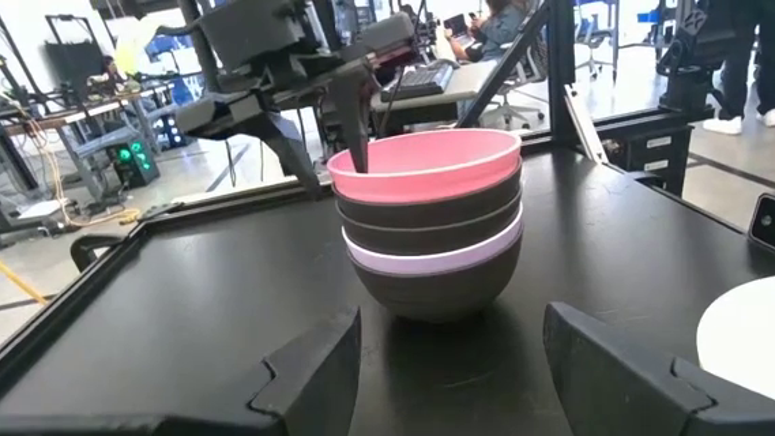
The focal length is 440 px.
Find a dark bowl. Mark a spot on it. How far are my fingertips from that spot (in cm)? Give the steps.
Where the fingertips would meet: pixel (455, 326), depth: about 11.0 cm
Dark bowl: pixel (446, 211), depth: about 29.1 cm
Ahead = object depth - fingertip depth = 29.1 - 11.0 = 18.1 cm
Right of the fingertips: about 1.0 cm
Down from the fingertips: about -4.4 cm
Straight-line distance = sqrt(ahead^2 + right^2 + down^2) = sqrt(18.1^2 + 1.0^2 + (-4.4)^2) = 18.7 cm
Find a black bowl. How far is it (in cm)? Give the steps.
Position in the image: (436, 239)
Edge pixels: (348, 235), (512, 220)
Apparent size = sqrt((512 - 348)^2 + (235 - 220)^2) = 165 px
Physical size: about 11.8 cm
Depth = focal length * physical size / apparent size = 440 * 11.8 / 165 = 31.5 cm
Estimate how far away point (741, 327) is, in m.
0.23
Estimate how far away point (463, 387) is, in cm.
31.7
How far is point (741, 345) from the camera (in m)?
0.23
